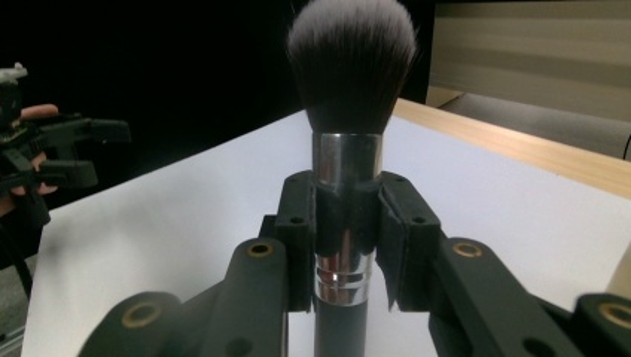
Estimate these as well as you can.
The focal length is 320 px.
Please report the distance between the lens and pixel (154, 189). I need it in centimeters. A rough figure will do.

About 46 centimeters.

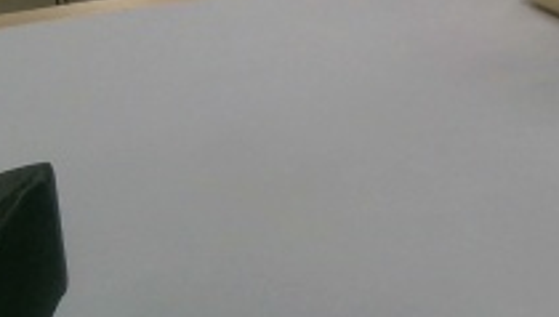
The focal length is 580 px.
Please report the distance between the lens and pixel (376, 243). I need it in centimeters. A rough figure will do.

About 24 centimeters.

